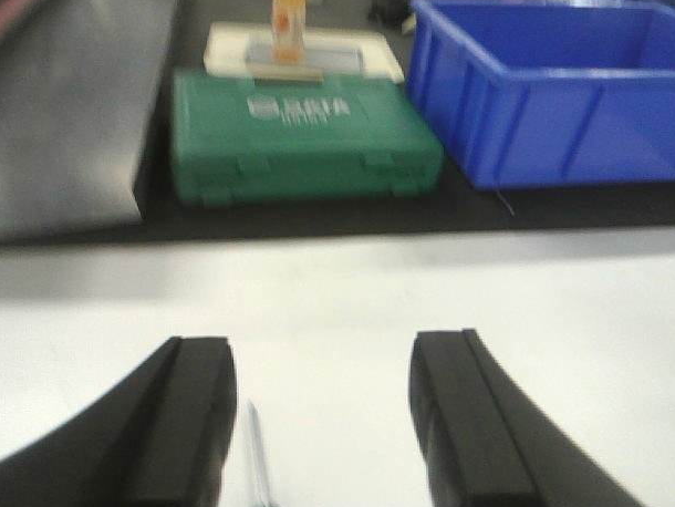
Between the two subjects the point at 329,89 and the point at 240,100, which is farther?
the point at 329,89

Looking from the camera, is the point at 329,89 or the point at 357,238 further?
the point at 329,89

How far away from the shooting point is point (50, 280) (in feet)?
1.95

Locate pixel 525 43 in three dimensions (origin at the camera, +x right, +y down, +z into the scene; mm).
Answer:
(330, -370, 967)

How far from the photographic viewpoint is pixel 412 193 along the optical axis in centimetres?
72.5

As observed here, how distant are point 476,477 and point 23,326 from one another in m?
0.57

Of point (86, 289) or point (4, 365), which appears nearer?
point (4, 365)

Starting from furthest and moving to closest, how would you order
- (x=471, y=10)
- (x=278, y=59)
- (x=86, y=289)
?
(x=278, y=59) → (x=471, y=10) → (x=86, y=289)

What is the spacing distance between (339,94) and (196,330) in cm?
41.0

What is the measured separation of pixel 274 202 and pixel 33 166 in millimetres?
293

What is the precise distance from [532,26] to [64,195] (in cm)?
80.0

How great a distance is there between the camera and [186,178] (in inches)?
25.02

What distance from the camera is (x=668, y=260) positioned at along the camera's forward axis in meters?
0.73

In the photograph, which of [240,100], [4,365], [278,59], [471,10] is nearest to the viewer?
[4,365]

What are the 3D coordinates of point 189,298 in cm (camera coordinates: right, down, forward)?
(-16.1, 4.9, 59.5)

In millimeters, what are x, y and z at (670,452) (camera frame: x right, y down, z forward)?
(297, 177, 508)

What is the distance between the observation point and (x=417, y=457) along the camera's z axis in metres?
0.48

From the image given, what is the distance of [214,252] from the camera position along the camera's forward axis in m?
0.66

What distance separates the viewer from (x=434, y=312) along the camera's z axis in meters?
0.62

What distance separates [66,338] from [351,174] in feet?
1.21

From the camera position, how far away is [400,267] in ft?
2.20

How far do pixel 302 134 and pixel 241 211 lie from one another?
0.406 ft

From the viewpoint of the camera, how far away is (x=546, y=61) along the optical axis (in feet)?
3.27
